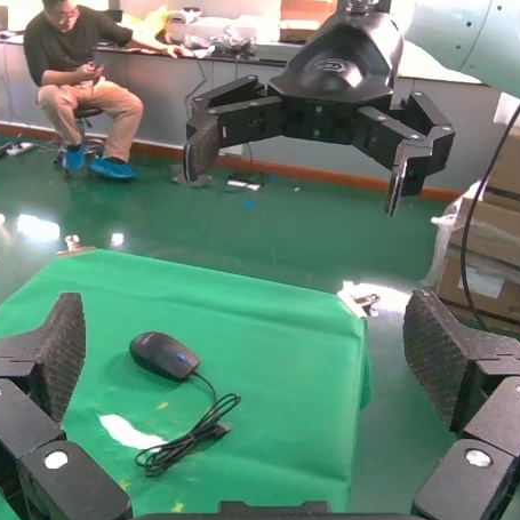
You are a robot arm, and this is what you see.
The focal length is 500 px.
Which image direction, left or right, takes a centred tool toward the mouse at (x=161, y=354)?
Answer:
Left.
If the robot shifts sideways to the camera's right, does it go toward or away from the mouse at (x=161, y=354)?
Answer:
Away from.
